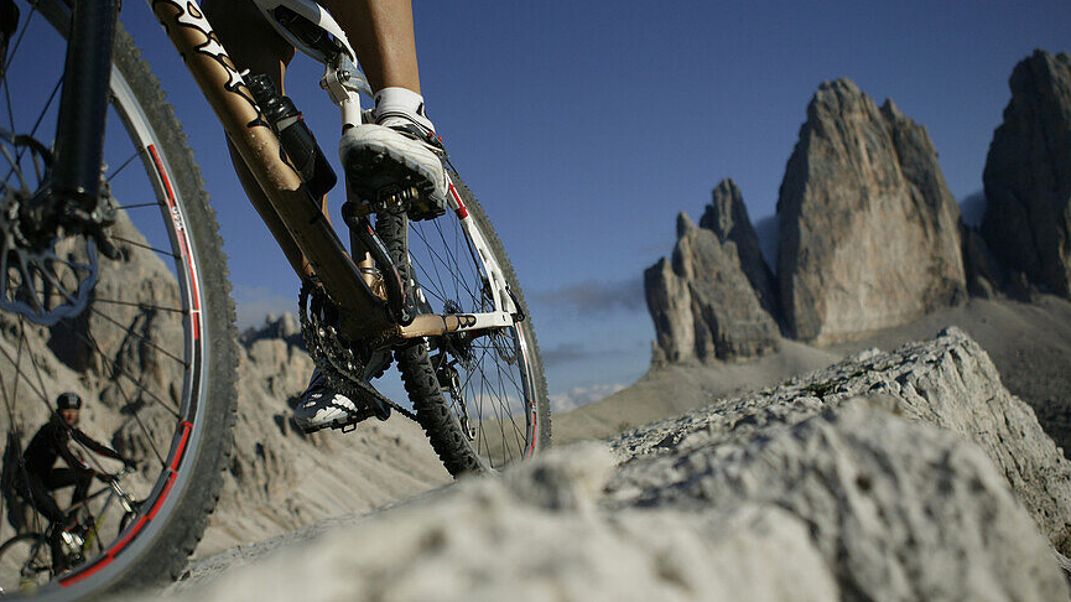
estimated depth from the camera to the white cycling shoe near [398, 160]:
117 cm
